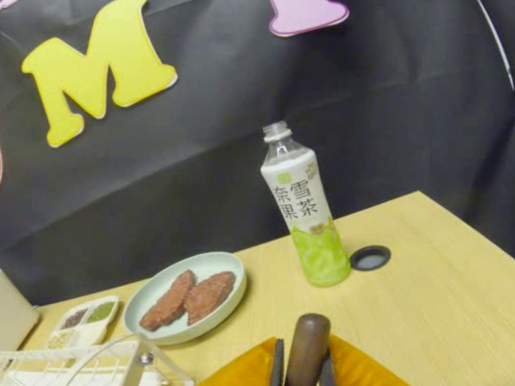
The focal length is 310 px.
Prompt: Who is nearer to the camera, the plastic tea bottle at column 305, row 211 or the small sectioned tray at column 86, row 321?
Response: the plastic tea bottle

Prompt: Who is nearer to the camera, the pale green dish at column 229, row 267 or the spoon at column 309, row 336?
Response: the spoon

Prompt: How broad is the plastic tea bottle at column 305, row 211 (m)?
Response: 0.05 m

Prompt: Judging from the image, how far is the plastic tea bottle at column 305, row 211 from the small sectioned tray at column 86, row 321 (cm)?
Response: 46 cm

